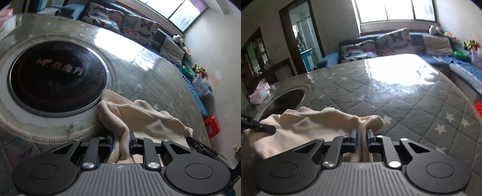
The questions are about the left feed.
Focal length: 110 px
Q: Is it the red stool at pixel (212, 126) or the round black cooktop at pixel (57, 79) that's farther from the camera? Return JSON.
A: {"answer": "red stool"}
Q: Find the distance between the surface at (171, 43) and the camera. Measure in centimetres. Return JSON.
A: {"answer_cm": 181.8}
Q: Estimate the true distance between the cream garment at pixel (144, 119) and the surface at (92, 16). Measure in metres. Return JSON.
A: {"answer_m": 1.647}
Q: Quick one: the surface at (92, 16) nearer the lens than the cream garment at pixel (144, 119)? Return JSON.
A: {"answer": false}
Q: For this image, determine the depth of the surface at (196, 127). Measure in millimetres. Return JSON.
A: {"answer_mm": 369}
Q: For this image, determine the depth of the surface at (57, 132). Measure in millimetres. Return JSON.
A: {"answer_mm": 142}
